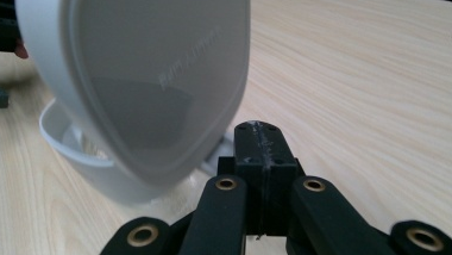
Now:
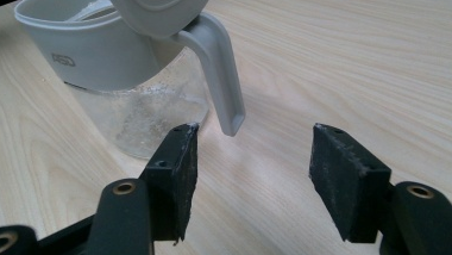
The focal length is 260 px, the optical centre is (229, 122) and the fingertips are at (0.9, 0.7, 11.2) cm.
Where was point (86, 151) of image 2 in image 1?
[102, 220]
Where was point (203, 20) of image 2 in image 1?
[225, 140]
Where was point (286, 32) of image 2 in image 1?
[313, 90]
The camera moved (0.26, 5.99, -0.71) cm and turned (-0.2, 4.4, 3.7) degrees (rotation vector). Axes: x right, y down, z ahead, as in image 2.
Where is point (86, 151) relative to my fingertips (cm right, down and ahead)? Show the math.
Match in image 1: (102, 220)
Lens distortion: small
Corrected for the turn = (102, 220) rotated by (0.2, -4.4, -3.7) degrees = (83, 232)
Parallax in y = 232 - 151 = 81 px
Pixels from centre = 232 - 122 = 110 px
Depth = (focal length * move down - pixels from centre * move ahead) / parallax = (260 * 5.99 - 110 * (-0.71)) / 81 = (1557.4 - (-78.1)) / 81 = 1635.5 / 81 = 20.2 cm
Right of the camera = (x - centre x) * depth / focal length = (86 - 229) * 20.2 / 260 = -11.1 cm
Down from the camera = (y - centre y) * depth / focal length = (151 - 122) * 20.2 / 260 = 2.3 cm
From the fingertips = (right, down, depth) - fingertips = (-11.1, 2.3, 20.2) - (0.9, 0.7, 11.2) = (-12.0, 1.6, 9.0) cm
Is that point where the fingertips would close? no
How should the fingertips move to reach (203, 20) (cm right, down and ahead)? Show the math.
Match in image 1: (225, 140)
Lens distortion: small
Corrected for the turn = (225, 140) rotated by (0.2, -4.4, -3.7) degrees = (206, 140)
Parallax in y = 140 - 20 = 120 px
Pixels from centre = 140 - 122 = 18 px
Depth = (focal length * move down - pixels from centre * move ahead) / parallax = (260 * 5.99 - 18 * (-0.71)) / 120 = (1557.4 - (-12.78)) / 120 = 1570.18 / 120 = 13.1 cm
Right of the camera = (x - centre x) * depth / focal length = (203 - 229) * 13.1 / 260 = -1.3 cm
Down from the camera = (y - centre y) * depth / focal length = (20 - 122) * 13.1 / 260 = -5.1 cm
From the fingertips = (right, down, depth) - fingertips = (-1.3, -5.1, 13.1) - (0.9, 0.7, 11.2) = (-2.2, -5.8, 1.9) cm
Is that point where the fingertips would close? no
